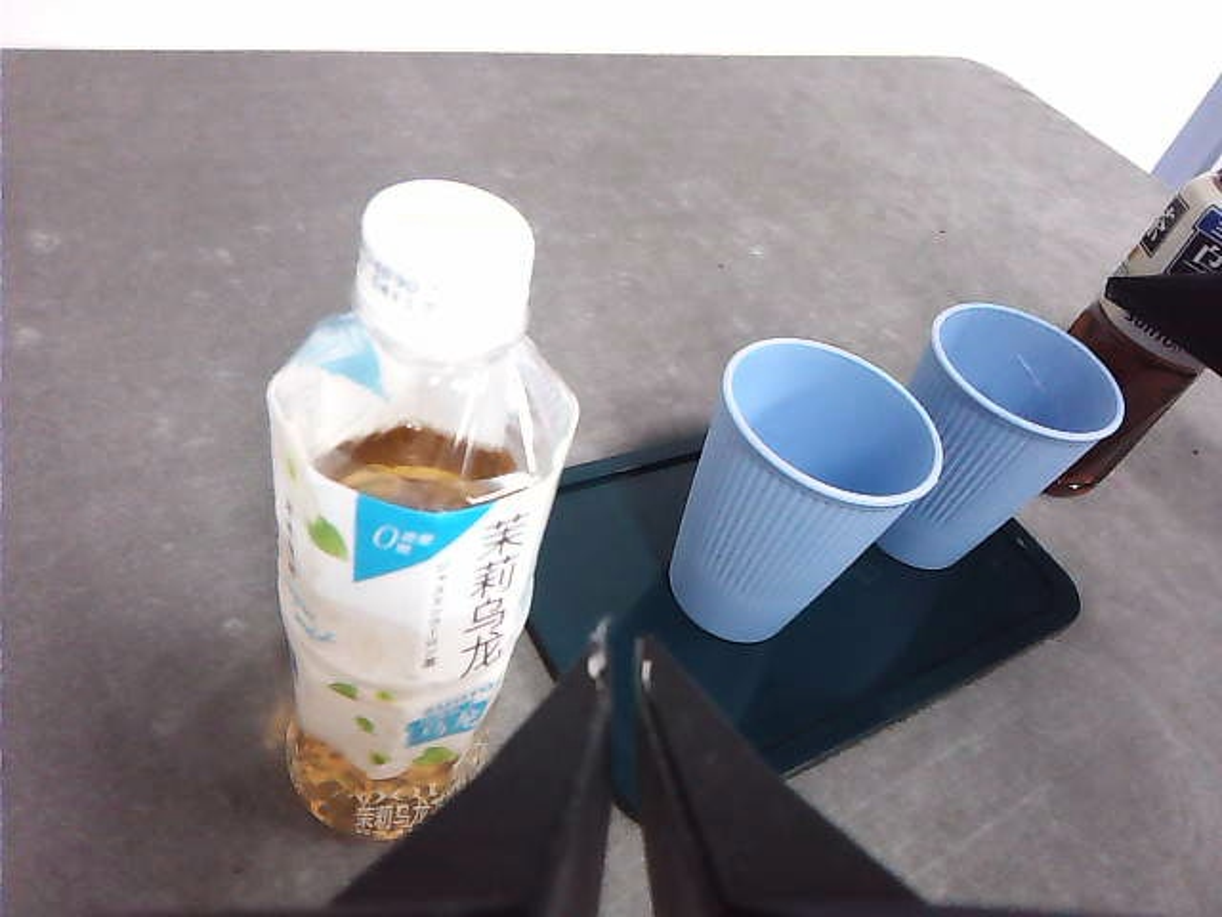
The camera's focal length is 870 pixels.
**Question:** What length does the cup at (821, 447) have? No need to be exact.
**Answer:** The actual length of the cup at (821, 447) is close to 5 inches.

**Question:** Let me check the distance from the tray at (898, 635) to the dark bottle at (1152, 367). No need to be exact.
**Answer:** The 3D distance between the tray at (898, 635) and the dark bottle at (1152, 367) comes to 7 inches.

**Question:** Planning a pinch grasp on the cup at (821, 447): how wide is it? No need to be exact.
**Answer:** The cup at (821, 447) has a width of 3 inches.

